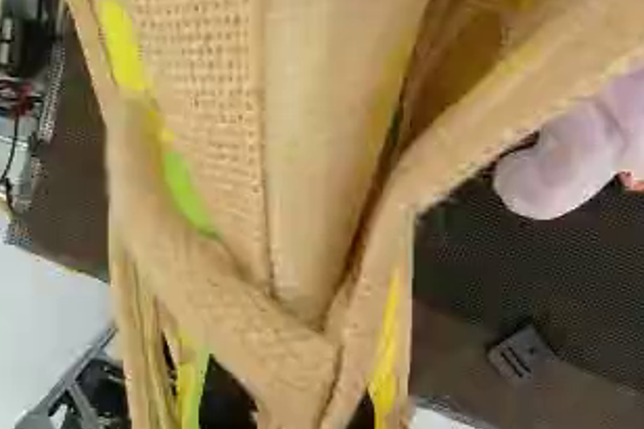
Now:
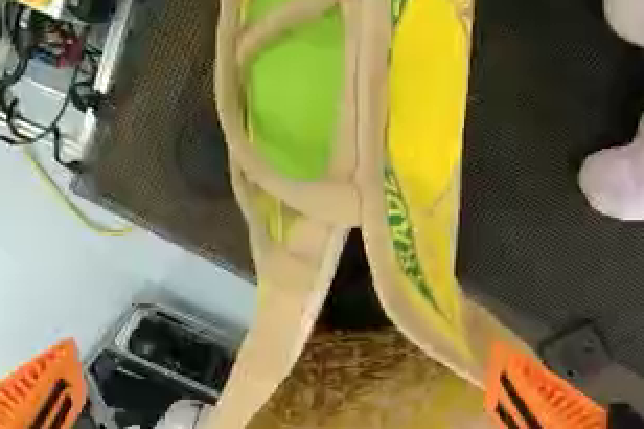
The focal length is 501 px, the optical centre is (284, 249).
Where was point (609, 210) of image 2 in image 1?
[525, 211]
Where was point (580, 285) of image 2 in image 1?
[515, 287]
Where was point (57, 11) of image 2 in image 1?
out of view
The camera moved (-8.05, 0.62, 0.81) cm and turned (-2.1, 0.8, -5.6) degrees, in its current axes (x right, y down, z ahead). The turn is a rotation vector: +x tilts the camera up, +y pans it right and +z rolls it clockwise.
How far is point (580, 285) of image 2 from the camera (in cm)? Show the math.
In image 1: (515, 287)
Lens distortion: small
Corrected for the turn = (515, 287) rotated by (2.1, -0.8, 5.6) degrees = (502, 290)
Parallax in x = 502 - 580 = -78 px
Pixels from centre = 502 - 284 = 218 px
Depth = (focal length * move right - pixels from centre * move ahead) / parallax = (501 * (-8.05) - 218 * 0.81) / (-78) = (-4033.05 - 176.58) / (-78) = -4209.63 / (-78) = 54.0 cm
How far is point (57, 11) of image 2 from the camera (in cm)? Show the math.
In image 1: out of view, so can't triangulate
Depth ≈ 58.5 cm
